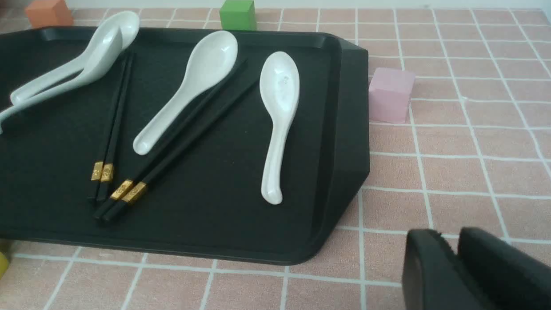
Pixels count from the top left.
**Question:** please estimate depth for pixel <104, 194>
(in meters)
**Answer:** 0.304 m.

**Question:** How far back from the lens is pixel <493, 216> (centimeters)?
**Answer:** 28.2 cm.

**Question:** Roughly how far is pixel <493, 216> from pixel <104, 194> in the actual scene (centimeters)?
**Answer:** 28.2 cm.

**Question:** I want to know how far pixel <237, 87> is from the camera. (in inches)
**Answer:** 16.1 in.

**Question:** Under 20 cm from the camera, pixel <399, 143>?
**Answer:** No.

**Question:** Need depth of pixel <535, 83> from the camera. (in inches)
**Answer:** 15.5 in.

